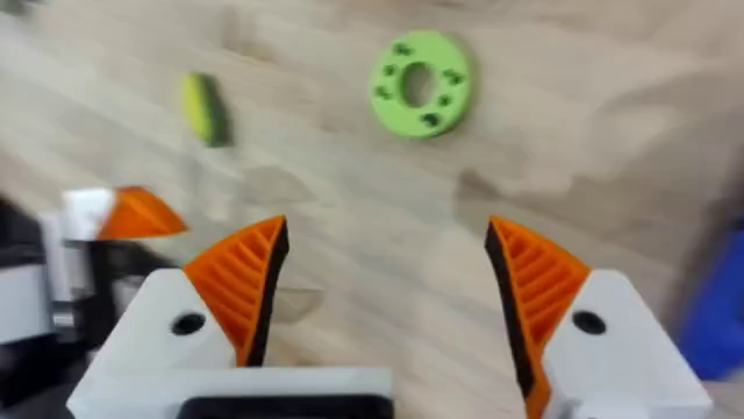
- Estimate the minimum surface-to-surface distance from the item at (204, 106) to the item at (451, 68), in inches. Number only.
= 8
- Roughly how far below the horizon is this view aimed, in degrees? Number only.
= 61
